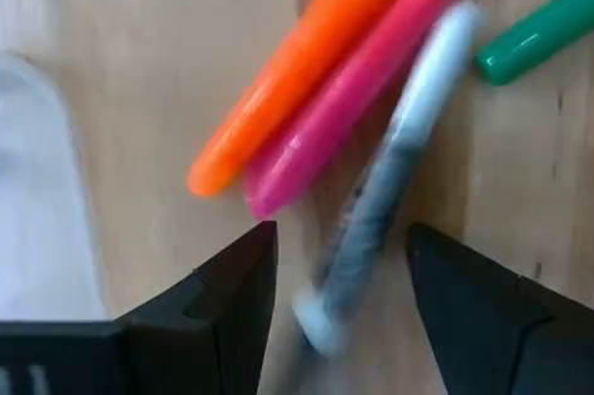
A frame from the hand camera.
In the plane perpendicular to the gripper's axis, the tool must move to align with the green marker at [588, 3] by 4.7cm to the right and 6.1cm up.
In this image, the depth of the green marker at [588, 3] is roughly 8.4cm.
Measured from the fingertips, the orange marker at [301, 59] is 5.0cm away.
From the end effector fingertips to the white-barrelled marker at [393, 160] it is 2.8cm.
